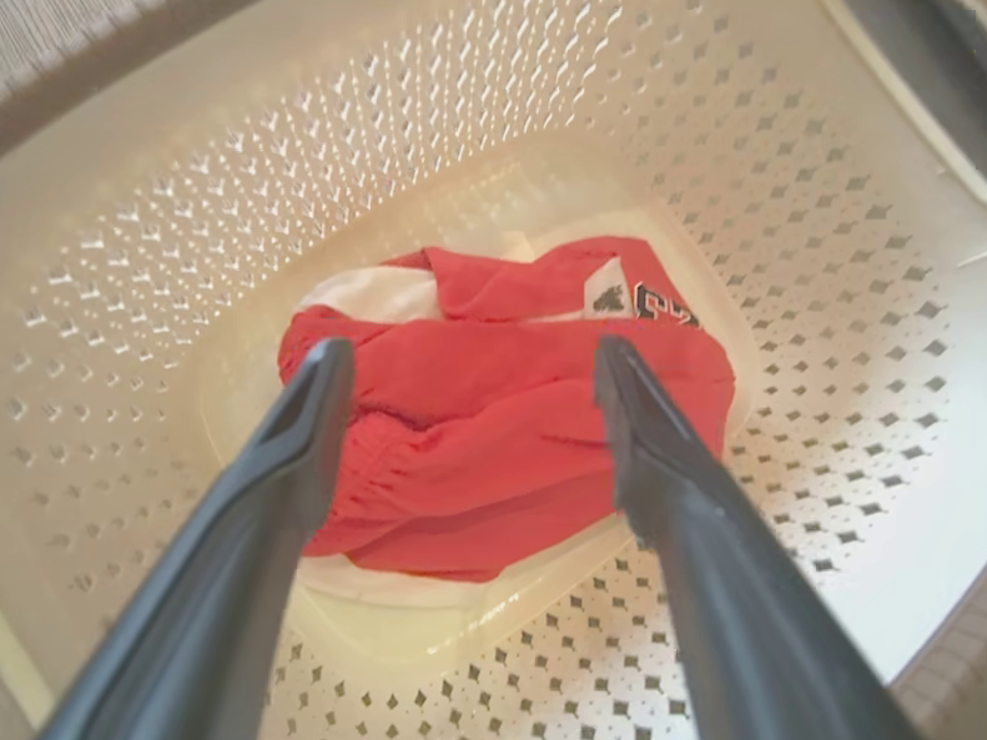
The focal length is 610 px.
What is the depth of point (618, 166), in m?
0.294
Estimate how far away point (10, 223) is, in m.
0.148
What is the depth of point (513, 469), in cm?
21.4
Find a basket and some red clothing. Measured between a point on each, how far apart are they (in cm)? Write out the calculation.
Basket: pixel (543, 58), depth: about 23.9 cm
Red clothing: pixel (477, 463), depth: about 21.2 cm
Gap across the image: about 15.3 cm
Depth gap = 23.9 - 21.2 = 2.7 cm
Total distance = sqrt(gap across the image^2 + depth gap^2) = sqrt(15.3^2 + 2.7^2) = 15.5 cm
